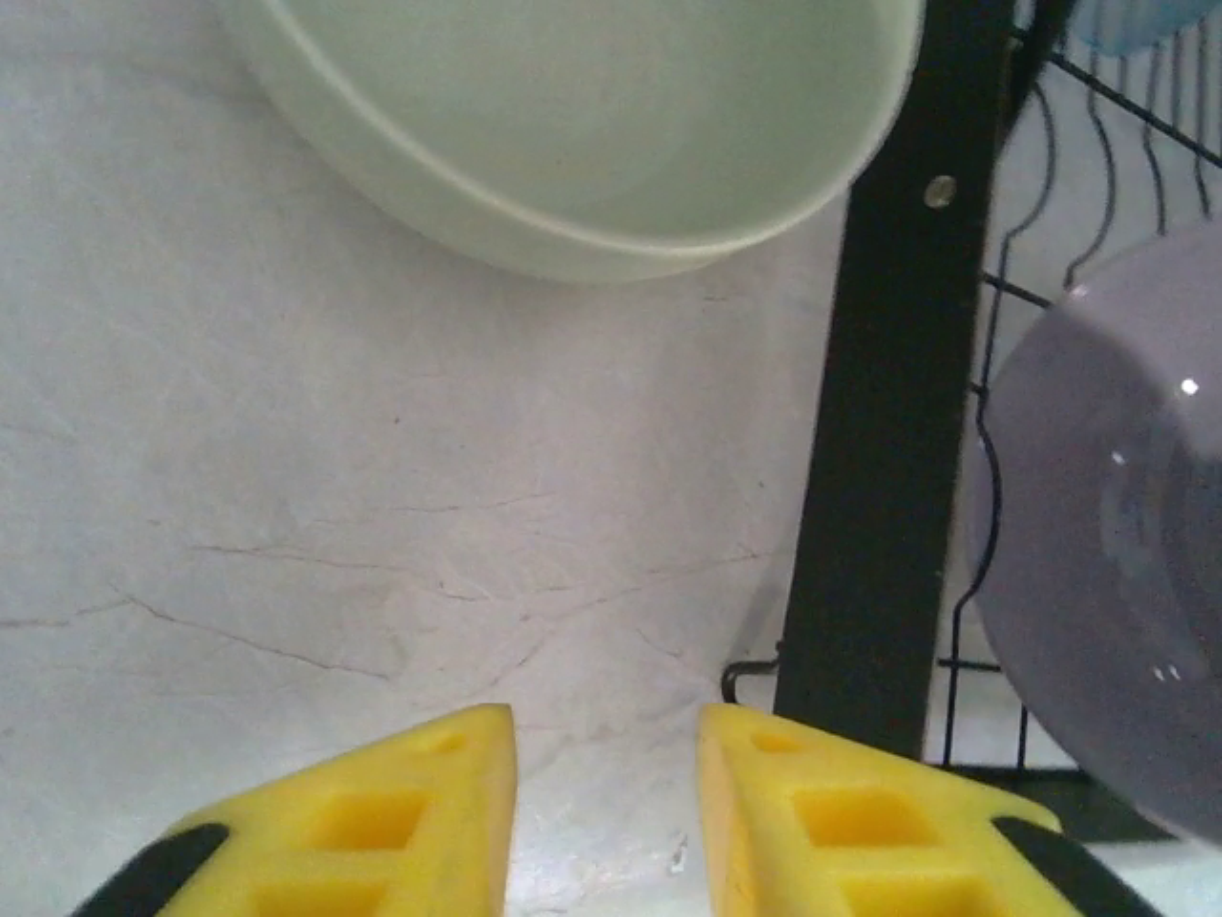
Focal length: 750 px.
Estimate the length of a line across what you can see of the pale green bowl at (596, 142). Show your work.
True span ~ 11.8 cm
Edge pixels: (312, 141), (879, 141)
Span in the image = 879 - 312 = 567 px
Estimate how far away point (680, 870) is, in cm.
22.1
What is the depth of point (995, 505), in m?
0.251
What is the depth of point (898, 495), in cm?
18.2
